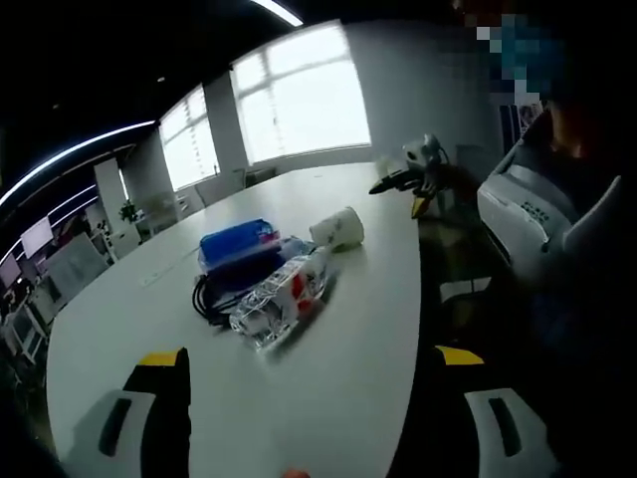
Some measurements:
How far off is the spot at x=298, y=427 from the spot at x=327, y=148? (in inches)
102.3 in.
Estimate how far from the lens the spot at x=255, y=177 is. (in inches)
93.0 in.
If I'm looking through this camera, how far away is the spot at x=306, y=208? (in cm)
68.1 cm.
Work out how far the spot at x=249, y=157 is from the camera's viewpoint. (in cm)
271.0 cm.
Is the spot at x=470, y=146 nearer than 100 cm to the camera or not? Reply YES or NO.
NO.
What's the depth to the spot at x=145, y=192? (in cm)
392.5 cm.
